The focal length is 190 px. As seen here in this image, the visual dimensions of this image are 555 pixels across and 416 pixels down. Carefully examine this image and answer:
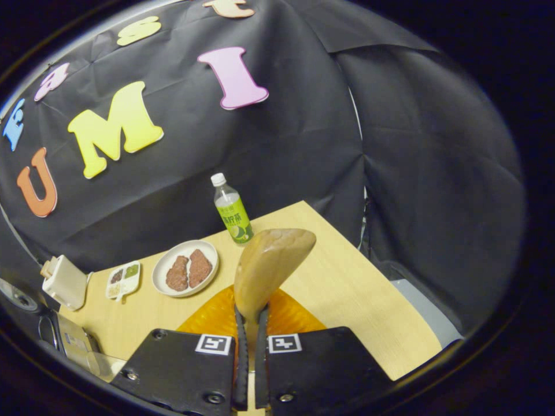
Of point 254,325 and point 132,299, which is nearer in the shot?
point 254,325

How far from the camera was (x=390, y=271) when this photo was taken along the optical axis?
841mm

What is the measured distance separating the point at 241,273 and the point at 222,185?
33.2 centimetres

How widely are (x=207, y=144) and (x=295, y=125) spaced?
0.32m

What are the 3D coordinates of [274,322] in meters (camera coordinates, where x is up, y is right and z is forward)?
(-0.073, 0.001, 0.086)

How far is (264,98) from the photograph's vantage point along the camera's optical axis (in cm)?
52.6

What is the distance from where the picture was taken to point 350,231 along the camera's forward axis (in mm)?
948

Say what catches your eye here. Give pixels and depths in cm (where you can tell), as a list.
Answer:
- dark appliance [14, 292]
- tan wooden spoon [271, 268]: 8.7 cm

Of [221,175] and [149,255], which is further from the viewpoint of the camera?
[149,255]

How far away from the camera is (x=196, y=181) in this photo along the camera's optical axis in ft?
1.87

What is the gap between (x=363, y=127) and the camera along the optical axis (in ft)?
2.14

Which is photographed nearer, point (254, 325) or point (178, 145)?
point (254, 325)

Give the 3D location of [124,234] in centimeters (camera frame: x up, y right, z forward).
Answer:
(-11.6, -57.2, 51.8)

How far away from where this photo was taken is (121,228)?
504mm

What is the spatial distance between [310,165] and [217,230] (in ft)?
1.50

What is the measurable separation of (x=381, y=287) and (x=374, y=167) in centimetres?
61.9

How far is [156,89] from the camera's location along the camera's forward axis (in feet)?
1.27

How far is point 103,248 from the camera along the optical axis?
48.7cm
